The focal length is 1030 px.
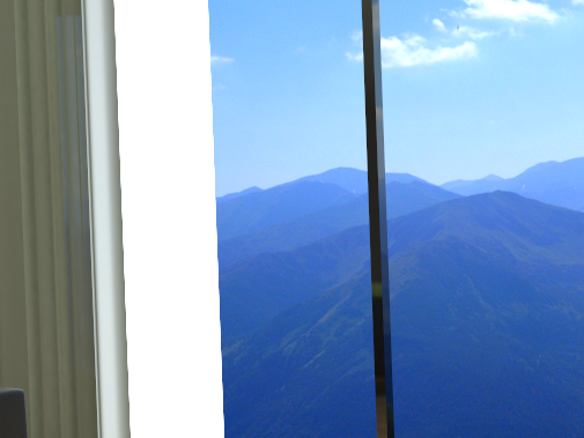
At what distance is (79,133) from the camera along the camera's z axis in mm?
4371

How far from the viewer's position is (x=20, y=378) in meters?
4.45

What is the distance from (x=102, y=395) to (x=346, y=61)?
6.62m

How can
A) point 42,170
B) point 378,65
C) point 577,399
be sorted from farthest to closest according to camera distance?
point 577,399 → point 42,170 → point 378,65

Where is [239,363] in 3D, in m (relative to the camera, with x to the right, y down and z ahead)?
(-0.52, 1.43, 10.10)

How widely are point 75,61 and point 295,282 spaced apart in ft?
19.9

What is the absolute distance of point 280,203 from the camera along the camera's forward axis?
10256 mm

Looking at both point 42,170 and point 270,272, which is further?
point 270,272

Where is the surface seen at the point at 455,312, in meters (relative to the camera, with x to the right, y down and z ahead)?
(1.59, 0.92, 10.07)

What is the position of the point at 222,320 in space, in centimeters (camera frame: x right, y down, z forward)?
(-69, 101, 1007)

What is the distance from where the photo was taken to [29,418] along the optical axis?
4395 millimetres

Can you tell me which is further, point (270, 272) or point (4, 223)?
point (270, 272)

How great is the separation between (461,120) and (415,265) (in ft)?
4.84

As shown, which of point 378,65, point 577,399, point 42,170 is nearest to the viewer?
point 378,65

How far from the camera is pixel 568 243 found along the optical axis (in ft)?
32.1

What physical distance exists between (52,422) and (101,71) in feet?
5.01

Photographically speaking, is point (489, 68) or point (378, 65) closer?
point (378, 65)

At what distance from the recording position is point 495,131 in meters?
10.0

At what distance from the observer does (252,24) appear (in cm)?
1030

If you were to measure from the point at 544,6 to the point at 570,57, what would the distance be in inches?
21.7

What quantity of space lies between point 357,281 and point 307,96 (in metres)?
1.91

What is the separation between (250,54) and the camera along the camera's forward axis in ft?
33.7

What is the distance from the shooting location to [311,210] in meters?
10.3
